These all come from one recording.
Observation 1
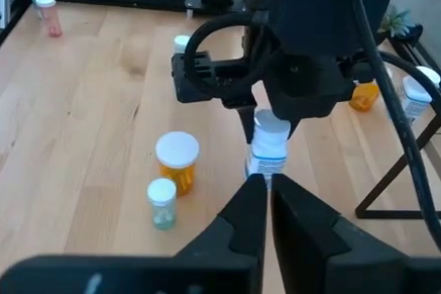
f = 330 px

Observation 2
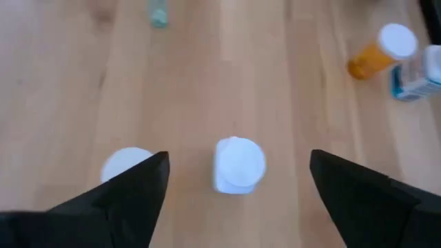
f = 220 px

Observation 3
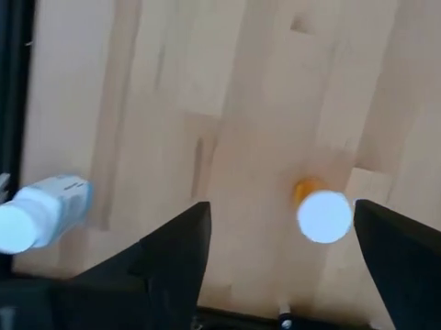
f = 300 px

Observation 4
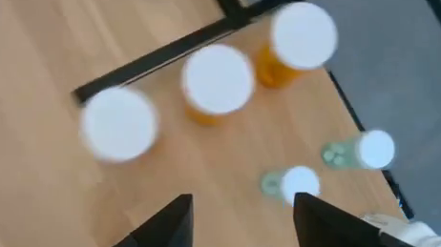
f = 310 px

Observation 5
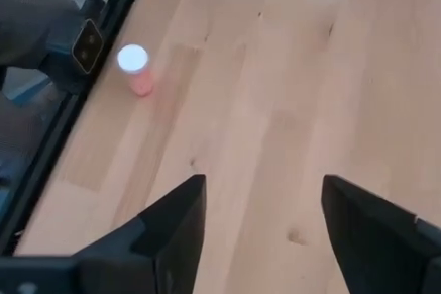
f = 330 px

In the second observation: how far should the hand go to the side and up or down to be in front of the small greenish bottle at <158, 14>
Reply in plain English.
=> The offset is 3.6in to the left and 3.4in up.
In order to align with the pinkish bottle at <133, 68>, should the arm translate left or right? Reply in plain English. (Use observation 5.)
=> left
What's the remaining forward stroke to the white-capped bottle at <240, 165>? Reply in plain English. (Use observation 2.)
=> 2.3in along the approach axis.
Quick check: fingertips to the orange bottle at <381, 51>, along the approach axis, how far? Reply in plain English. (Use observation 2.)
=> Around 7.0in to go.
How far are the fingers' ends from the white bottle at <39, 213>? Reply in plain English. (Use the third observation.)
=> Looks like 8.9in.
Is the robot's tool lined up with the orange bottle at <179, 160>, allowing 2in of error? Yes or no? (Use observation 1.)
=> no
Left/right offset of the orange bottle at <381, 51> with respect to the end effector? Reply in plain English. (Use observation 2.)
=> Maybe 7.0in to the right.
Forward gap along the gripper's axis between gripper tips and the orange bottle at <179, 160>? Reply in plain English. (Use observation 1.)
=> About 8.1in along the axis.
